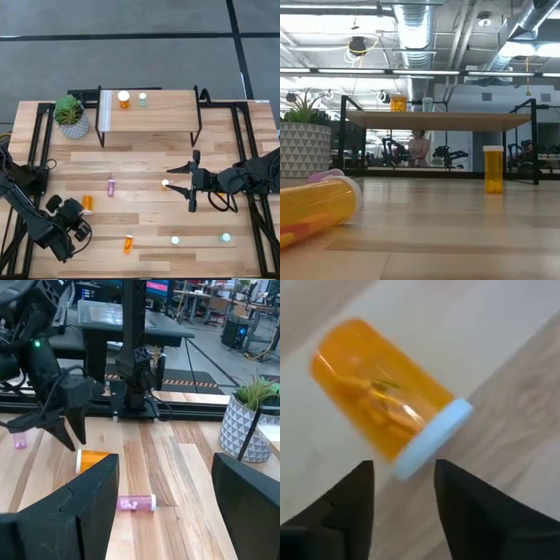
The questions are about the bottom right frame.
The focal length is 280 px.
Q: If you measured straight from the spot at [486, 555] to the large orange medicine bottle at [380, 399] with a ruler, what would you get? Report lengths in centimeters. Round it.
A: ~7 centimeters
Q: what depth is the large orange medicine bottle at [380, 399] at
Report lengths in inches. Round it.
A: 4 inches or so.
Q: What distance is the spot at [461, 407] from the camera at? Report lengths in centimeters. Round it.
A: That's 12 centimeters.
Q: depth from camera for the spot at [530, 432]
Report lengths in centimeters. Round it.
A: It's about 16 centimeters away.
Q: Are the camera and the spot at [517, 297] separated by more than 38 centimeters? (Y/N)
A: N
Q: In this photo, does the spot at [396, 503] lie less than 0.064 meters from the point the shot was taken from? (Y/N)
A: N
